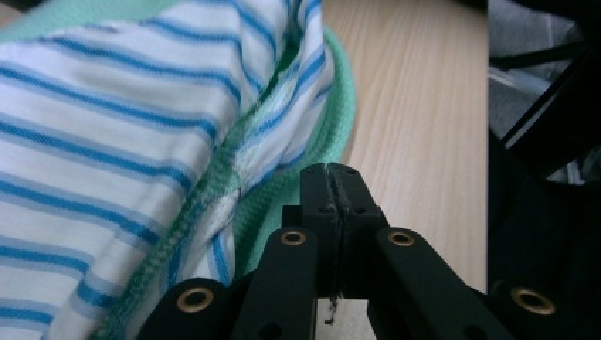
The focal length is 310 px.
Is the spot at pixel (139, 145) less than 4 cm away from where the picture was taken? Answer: no
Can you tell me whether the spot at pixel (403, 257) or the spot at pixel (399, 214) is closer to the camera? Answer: the spot at pixel (403, 257)
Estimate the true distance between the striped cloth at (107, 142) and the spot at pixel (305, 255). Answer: approximately 6.1 cm
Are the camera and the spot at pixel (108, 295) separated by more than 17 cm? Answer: no
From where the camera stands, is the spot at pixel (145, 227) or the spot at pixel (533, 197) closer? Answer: the spot at pixel (145, 227)
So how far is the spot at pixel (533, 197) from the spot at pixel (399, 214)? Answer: approximately 19.9 cm
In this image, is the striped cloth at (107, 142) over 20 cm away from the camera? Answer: no
